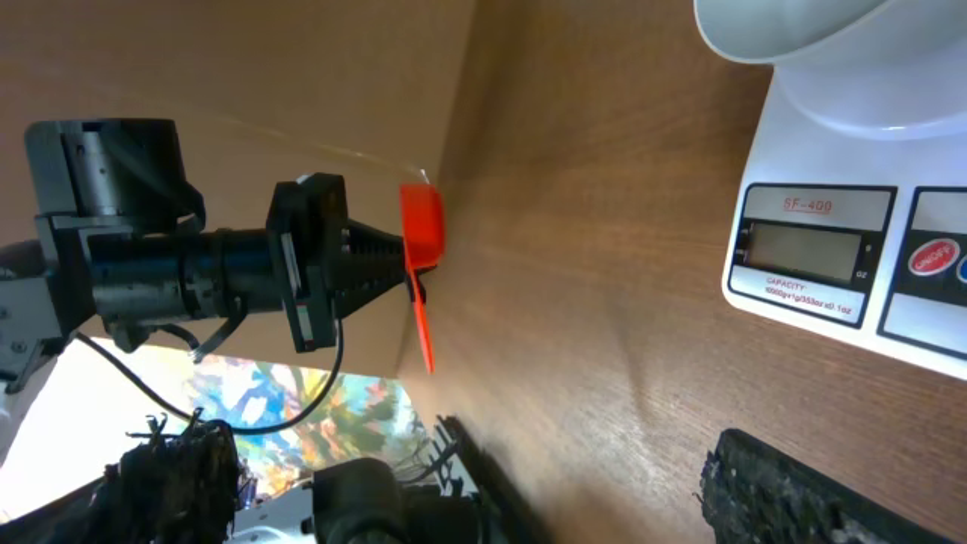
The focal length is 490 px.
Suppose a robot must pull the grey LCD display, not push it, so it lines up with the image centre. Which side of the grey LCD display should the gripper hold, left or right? left
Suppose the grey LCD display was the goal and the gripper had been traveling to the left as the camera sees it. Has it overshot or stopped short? overshot
